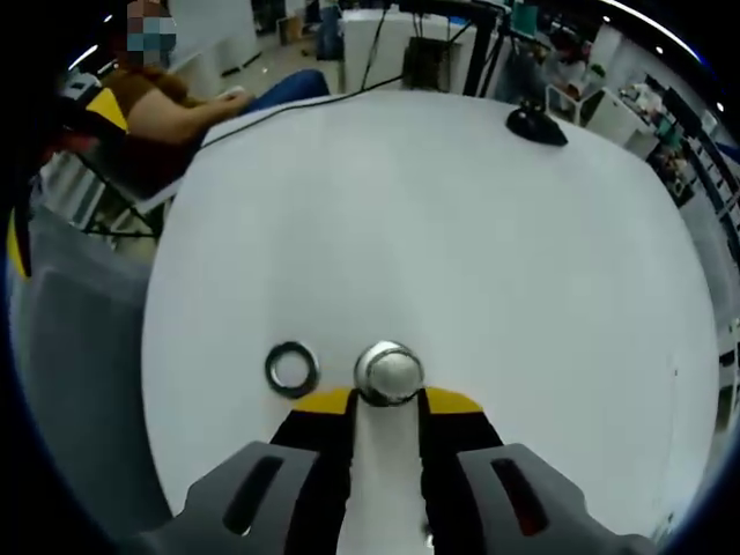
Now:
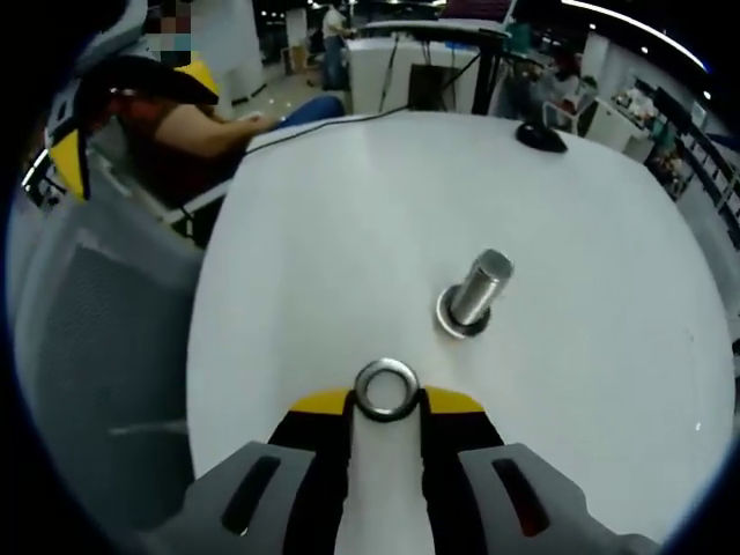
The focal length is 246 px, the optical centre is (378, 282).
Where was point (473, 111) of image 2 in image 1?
[465, 90]
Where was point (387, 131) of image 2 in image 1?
[352, 115]
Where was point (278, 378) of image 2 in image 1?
[214, 415]
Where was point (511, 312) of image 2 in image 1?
[461, 366]
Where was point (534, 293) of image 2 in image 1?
[496, 340]
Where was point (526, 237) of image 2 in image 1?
[500, 263]
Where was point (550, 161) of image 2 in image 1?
[547, 156]
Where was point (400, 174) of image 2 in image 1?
[354, 174]
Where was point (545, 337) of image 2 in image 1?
[499, 395]
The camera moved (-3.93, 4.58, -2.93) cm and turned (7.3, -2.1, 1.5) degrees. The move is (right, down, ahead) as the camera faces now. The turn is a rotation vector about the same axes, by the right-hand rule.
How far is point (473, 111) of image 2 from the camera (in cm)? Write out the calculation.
Match in image 1: (465, 90)
Lens distortion: too large to triangulate
Estimated depth ≈ 54.4 cm
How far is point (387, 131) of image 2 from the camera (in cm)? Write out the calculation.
Match in image 1: (352, 115)
Lens distortion: too large to triangulate
Estimated depth ≈ 29.6 cm
